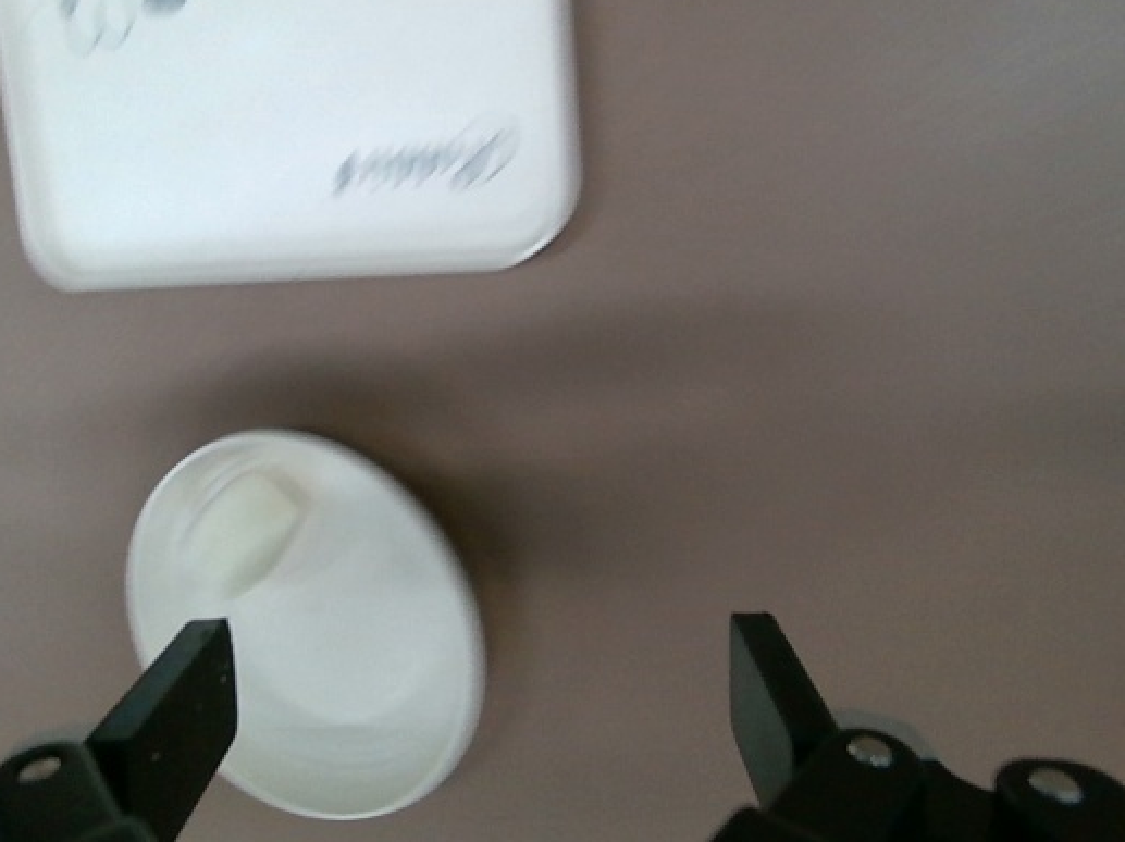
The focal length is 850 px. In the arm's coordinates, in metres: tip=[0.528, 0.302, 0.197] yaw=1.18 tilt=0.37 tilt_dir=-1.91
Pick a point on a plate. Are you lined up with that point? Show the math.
Plate: at (349, 671)
Where the gripper would land: (678, 408)
Error right in the image ≈ -0.156 m
Error up in the image ≈ -0.140 m
Image right, in the arm's axes = (cos(yaw), sin(yaw)) = (cos(1.18), sin(1.18)) = (0.381, 0.925)
Image up, in the arm's axes = (-sin(yaw), cos(yaw)) = (-0.925, 0.381)
Move = error right · image right + error up · image up = -0.156 · (0.381, 0.925) + (-0.140) · (-0.925, 0.381) = (0.070, -0.198) m
Goal = tip + move = (0.528, 0.302) + (0.070, -0.198) = (0.598, 0.104) m
Distance to move = √(0.070² + (-0.198)²) = 0.210 m
Lined up (within 0.02 m)? 0.210 ≥ 0.02, so no
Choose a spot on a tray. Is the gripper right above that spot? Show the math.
Tray: at (297, 40)
Where the gripper would land: (678, 408)
Error right in the image ≈ -0.171 m
Error up in the image ≈ 0.157 m
Image right, in the arm's axes = (cos(yaw), sin(yaw)) = (cos(1.18), sin(1.18)) = (0.381, 0.925)
Image up, in the arm's axes = (-sin(yaw), cos(yaw)) = (-0.925, 0.381)
Move = error right · image right + error up · image up = -0.171 · (0.381, 0.925) + 0.157 · (-0.925, 0.381) = (-0.210, -0.098) m
Goal = tip + move = (0.528, 0.302) + (-0.210, -0.098) = (0.318, 0.204) m
Distance to move = √((-0.210)² + (-0.098)²) = 0.232 m
Lined up (within 0.02 m)? 0.232 ≥ 0.02, so no
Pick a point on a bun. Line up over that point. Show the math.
Bun: at (240, 527)
Where the gripper would land: (678, 408)
Error right in the image ≈ -0.209 m
Error up in the image ≈ -0.071 m
Image right, in the arm's axes = (cos(yaw), sin(yaw)) = (cos(1.18), sin(1.18)) = (0.381, 0.925)
Image up, in the arm's axes = (-sin(yaw), cos(yaw)) = (-0.925, 0.381)
Move = error right · image right + error up · image up = -0.209 · (0.381, 0.925) + (-0.071) · (-0.925, 0.381) = (-0.014, -0.220) m
Goal = tip + move = (0.528, 0.302) + (-0.014, -0.220) = (0.514, 0.082) m
Distance to move = √((-0.014)² + (-0.220)²) = 0.220 m
Lined up already (within 0.02 m)? 0.220 ≥ 0.02, so no
